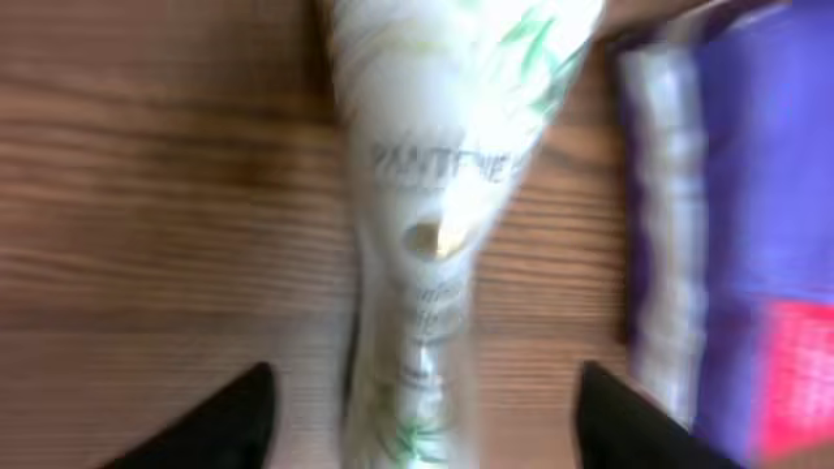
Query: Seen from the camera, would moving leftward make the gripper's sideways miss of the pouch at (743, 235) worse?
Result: yes
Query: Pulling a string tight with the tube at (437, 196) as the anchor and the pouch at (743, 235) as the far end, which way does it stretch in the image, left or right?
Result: right
